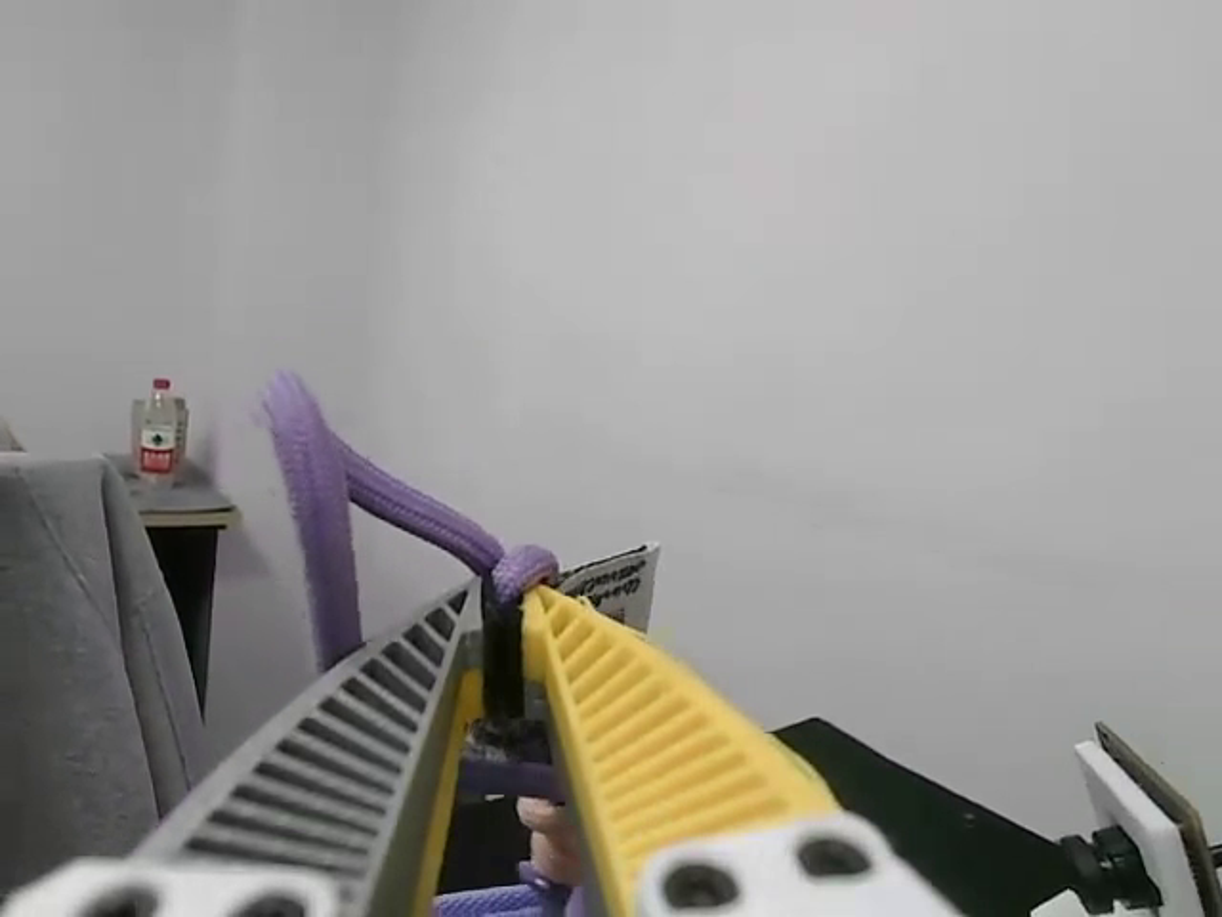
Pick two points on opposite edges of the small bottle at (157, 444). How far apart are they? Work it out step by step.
True size ≈ 22.6 cm
Opposite edges: (157, 379), (157, 486)
Apparent size = 486 − 379 = 107 px
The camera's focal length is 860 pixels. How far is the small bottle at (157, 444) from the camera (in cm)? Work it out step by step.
Depth = focal length × true size ÷ apparent size = 860 × 22.6 ÷ 107 = 181.6 cm
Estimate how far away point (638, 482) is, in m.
1.054
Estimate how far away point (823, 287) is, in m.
0.857
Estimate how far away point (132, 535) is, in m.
0.672
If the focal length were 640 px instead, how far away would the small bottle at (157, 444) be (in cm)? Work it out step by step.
Depth = focal length × true size ÷ apparent size = 640 × 22.6 ÷ 107 = 135.2 cm
